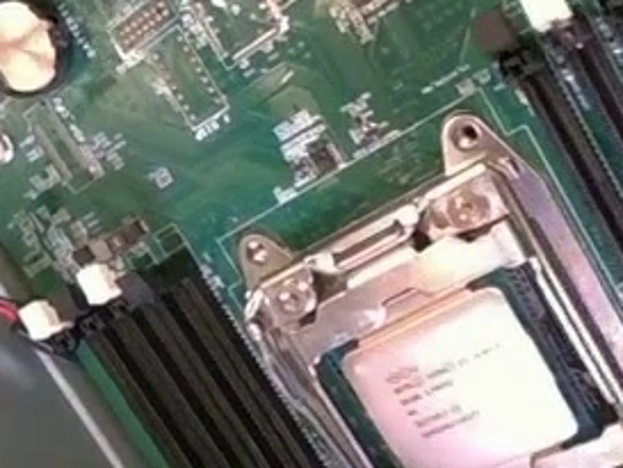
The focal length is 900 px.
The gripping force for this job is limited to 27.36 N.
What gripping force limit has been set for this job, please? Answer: 27.36 N
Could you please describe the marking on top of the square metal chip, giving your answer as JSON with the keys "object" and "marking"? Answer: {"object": "square metal chip", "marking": "several lines of small, blurry printed text"}
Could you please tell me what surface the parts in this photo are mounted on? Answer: A green circuit board
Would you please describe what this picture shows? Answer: A close-up of a green computer motherboard with a processor held in a metal frame and dark memory slots on either side.
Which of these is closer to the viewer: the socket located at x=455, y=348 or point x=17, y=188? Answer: The socket located at x=455, y=348.
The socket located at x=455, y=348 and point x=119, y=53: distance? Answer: ~99 millimeters.
